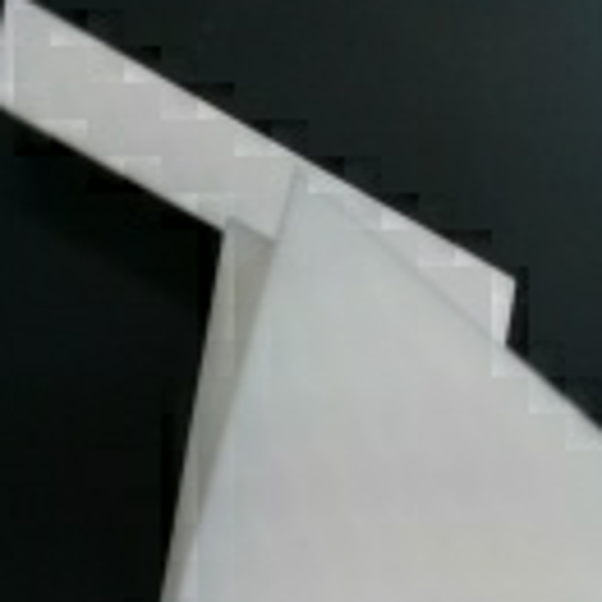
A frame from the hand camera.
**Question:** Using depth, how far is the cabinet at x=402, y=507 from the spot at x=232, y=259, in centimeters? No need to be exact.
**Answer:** Somewhere around 5 centimeters.

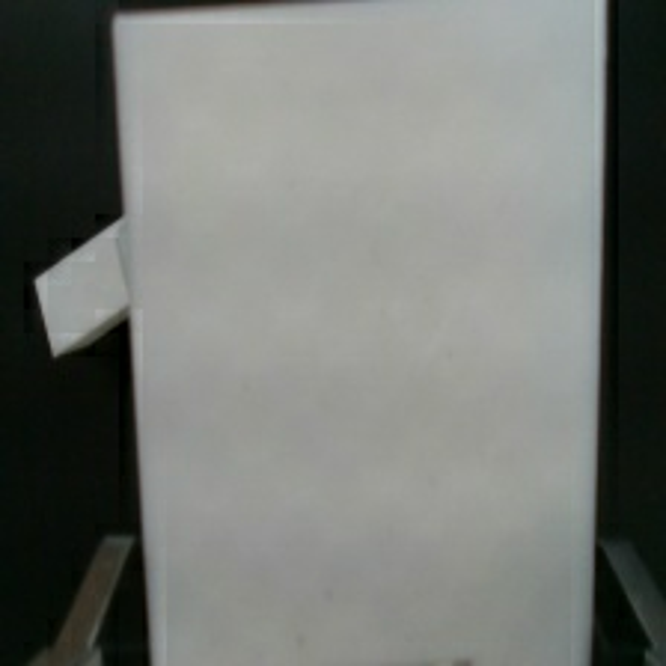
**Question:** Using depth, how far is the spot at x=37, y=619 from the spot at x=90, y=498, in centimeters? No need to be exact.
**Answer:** Somewhere around 5 centimeters.

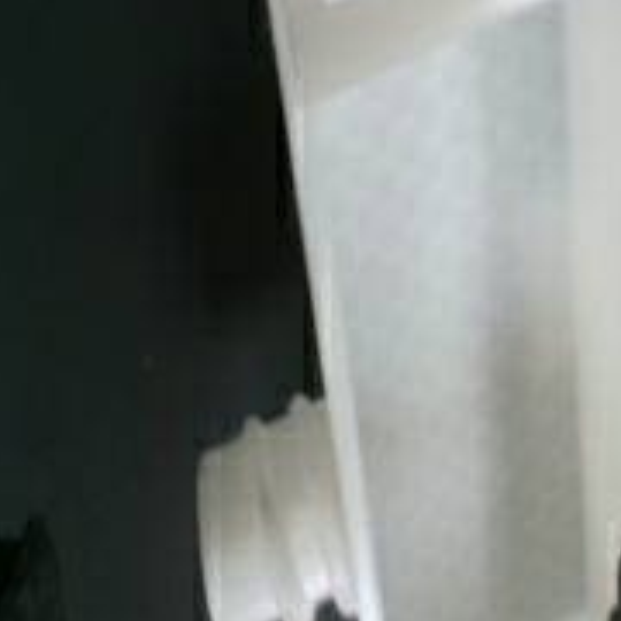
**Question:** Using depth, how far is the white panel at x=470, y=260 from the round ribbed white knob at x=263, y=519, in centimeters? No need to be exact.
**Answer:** Somewhere around 7 centimeters.

